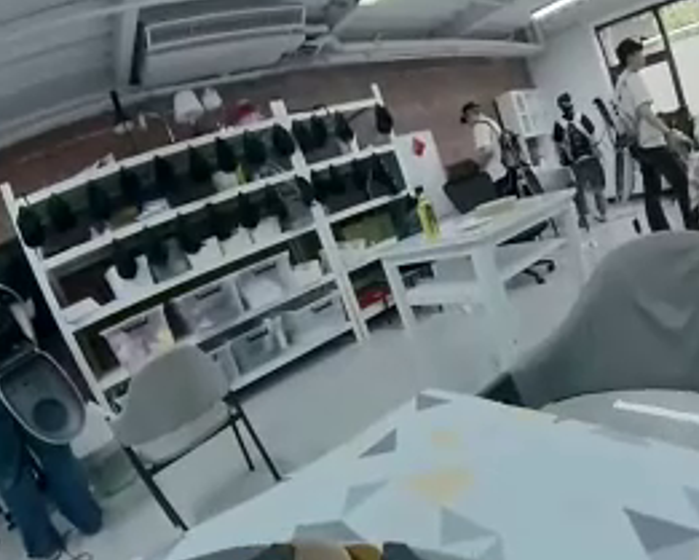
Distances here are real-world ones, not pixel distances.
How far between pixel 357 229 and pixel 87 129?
2.32 metres

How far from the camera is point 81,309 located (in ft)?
8.04

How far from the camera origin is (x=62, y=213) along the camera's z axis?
228.1 centimetres

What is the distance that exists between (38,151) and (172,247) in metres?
1.43

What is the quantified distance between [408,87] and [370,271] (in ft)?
7.51

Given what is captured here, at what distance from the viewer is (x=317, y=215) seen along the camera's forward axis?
3.09m

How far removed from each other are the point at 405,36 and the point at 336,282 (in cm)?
321.1

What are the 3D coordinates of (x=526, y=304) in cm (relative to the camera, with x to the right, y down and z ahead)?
(127.4, 15.0, 279.0)

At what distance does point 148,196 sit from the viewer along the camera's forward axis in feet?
8.51

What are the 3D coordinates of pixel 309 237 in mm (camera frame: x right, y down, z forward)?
(-311, -336, 3158)

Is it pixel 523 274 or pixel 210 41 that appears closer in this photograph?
pixel 210 41

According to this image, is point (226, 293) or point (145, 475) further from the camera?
point (226, 293)

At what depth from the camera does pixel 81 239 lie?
2.39m

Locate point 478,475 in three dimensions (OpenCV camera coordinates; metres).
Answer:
(0.150, 0.222, 0.418)

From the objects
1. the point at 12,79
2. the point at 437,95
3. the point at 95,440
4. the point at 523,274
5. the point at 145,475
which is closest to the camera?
the point at 145,475

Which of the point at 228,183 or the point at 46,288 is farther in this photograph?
the point at 228,183

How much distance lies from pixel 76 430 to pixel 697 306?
2.34 meters

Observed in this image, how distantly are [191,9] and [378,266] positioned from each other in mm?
2466

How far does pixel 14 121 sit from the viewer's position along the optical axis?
2.52 m

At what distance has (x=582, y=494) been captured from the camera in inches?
13.13

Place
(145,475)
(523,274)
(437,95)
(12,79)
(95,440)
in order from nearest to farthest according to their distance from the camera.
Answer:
(145,475)
(95,440)
(12,79)
(523,274)
(437,95)

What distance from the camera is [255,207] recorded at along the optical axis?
2.92m

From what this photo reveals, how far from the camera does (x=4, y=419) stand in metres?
1.53
